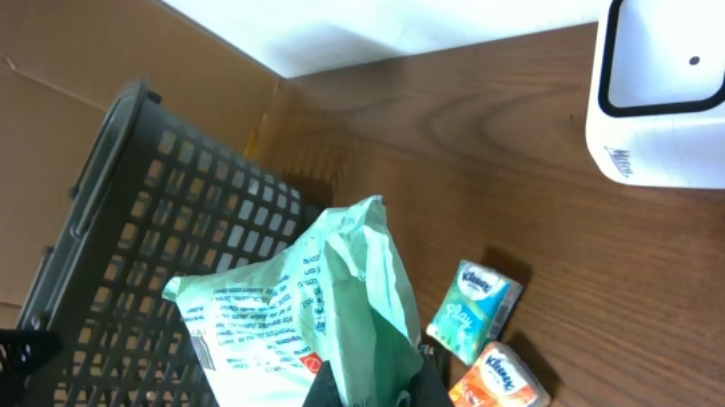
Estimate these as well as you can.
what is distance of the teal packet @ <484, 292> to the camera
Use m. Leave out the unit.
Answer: 0.349
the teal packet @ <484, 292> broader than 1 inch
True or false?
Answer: true
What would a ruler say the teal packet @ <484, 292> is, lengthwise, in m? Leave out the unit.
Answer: 0.073
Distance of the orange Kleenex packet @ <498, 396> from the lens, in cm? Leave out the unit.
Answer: 31.1
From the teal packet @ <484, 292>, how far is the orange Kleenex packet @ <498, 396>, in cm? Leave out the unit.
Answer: 8.0
